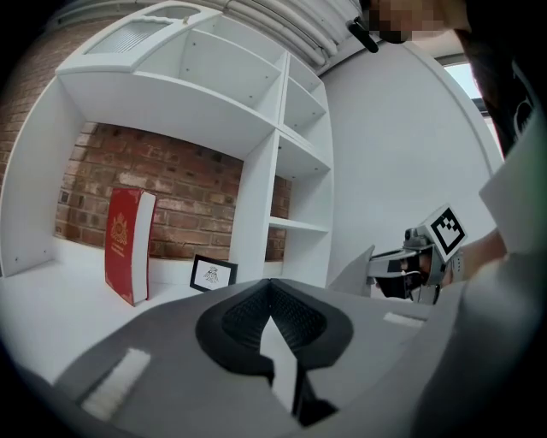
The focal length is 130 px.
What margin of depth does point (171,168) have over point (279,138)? Just about 6.8 centimeters.
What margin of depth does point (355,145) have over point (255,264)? Just about 42.0 centimeters.
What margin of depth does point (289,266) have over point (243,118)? Just about 28.3 centimeters.
